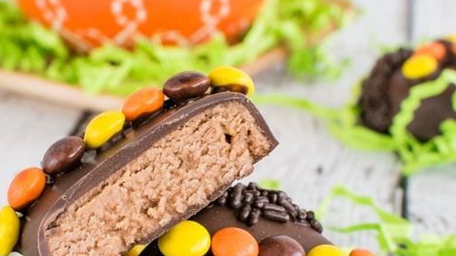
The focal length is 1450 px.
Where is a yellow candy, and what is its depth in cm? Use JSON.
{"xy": [4, 231], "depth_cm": 29.3}
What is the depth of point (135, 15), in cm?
48.1
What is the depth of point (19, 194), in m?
0.293
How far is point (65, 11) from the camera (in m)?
0.487
